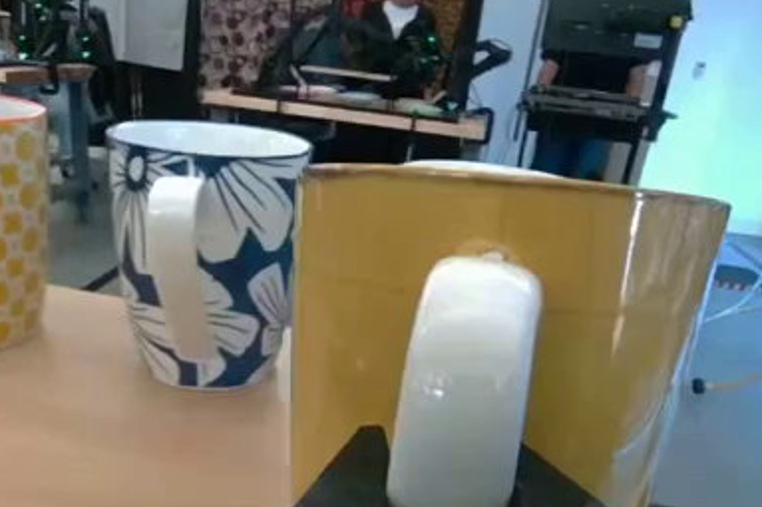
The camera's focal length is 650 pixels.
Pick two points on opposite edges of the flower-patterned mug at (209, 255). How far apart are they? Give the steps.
True size ≈ 12.0 cm
Opposite edges: (209, 124), (209, 388)
Size in pixels = 388 − 124 = 264 px
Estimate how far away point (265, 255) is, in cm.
25.7
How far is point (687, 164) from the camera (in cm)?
422.2
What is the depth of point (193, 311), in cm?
25.2
